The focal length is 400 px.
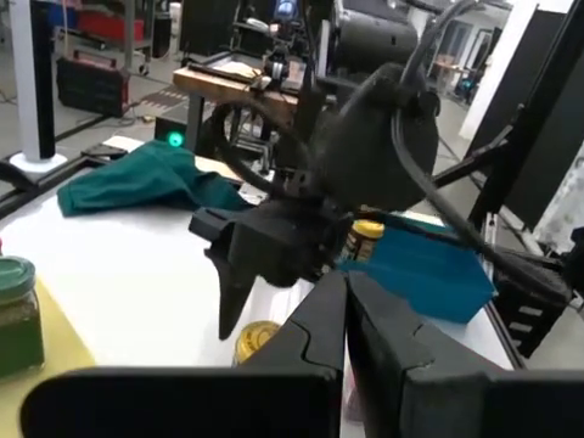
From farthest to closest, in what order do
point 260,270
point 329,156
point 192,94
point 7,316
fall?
point 192,94
point 7,316
point 260,270
point 329,156

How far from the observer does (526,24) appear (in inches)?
148.93

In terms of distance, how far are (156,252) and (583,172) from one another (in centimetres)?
335.4

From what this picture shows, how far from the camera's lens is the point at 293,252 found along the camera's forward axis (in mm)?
247

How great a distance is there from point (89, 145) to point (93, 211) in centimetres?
259.2

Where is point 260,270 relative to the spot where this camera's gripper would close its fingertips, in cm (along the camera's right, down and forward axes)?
(-3.5, 1.3, 14.8)

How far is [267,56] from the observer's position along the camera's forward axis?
63.78 inches

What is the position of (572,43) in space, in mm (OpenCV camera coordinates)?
(415, -260, 559)

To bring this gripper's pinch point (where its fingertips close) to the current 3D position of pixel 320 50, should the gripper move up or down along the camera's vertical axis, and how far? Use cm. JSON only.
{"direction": "up", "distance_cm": 14.0}

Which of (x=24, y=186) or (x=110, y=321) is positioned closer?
(x=110, y=321)

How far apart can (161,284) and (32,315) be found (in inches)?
7.48

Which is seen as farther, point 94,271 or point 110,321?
point 94,271

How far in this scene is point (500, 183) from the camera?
0.68m

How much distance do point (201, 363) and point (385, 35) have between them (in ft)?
1.19

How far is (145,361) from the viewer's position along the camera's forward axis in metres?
0.41

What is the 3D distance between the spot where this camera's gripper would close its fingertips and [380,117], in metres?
0.13

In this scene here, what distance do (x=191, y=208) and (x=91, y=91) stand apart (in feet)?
10.55

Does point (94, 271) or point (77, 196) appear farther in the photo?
point (77, 196)

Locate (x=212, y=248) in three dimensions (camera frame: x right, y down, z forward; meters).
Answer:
(-0.064, 0.024, 0.321)

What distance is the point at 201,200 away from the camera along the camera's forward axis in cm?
70.1

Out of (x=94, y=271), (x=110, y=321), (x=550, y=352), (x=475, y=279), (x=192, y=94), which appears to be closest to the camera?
(x=110, y=321)

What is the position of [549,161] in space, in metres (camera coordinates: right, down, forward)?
(2.140, -0.482, 3.153)

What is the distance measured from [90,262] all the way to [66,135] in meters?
2.88

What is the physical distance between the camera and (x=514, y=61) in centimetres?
382.1

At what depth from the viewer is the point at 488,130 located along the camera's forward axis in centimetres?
403.7

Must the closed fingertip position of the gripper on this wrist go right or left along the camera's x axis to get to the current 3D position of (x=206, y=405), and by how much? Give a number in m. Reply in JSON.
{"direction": "left", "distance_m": 0.023}

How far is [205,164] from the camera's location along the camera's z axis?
0.87m
